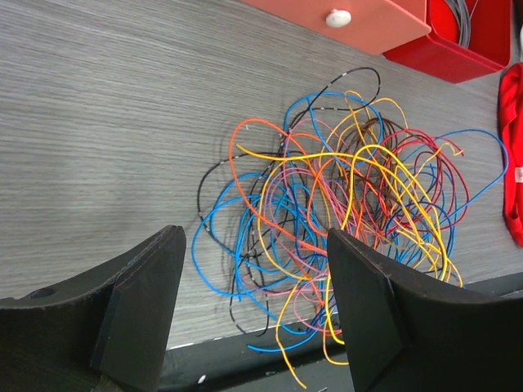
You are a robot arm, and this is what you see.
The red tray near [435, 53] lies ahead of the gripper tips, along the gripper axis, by 26 cm.
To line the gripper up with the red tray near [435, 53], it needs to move 20 cm to the right.
